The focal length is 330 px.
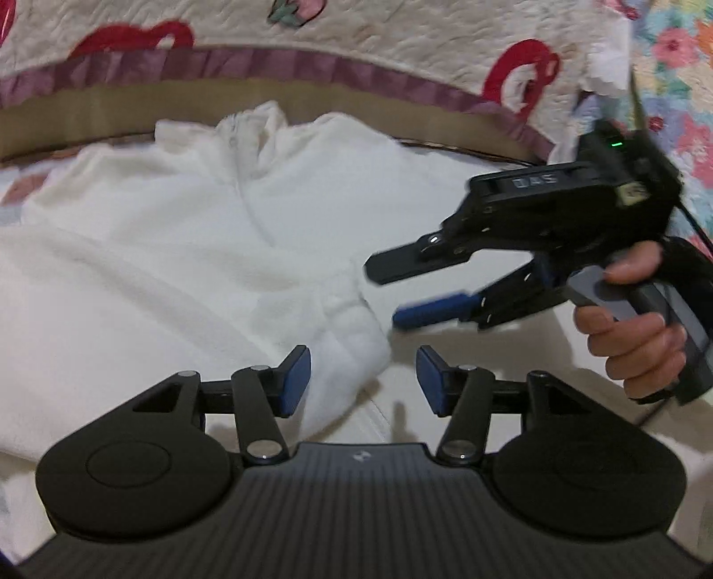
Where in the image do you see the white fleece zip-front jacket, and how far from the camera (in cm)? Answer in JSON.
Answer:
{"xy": [187, 250], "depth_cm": 22.7}

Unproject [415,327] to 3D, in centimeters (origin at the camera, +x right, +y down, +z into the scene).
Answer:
(3.5, 3.3, 21.6)

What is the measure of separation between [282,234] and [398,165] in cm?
18.6

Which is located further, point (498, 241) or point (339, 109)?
point (339, 109)

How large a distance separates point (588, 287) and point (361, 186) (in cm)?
25.9

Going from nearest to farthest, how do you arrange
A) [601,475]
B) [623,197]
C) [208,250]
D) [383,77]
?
[601,475] < [623,197] < [208,250] < [383,77]

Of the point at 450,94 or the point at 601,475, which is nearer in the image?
the point at 601,475

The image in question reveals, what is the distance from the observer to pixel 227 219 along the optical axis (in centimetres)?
26.7

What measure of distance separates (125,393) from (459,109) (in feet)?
2.02

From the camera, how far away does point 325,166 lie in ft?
1.19

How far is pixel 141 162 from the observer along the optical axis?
0.872 feet

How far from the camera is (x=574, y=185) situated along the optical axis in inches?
4.97

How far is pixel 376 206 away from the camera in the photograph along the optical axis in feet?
1.09

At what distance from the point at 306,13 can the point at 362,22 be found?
0.08m

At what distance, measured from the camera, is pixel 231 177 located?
0.31 m

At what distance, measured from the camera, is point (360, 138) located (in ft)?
1.32

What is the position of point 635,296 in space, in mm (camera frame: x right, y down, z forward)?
(144, 10, 131)

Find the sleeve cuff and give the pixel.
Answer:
(357, 352)

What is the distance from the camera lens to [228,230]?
0.847ft
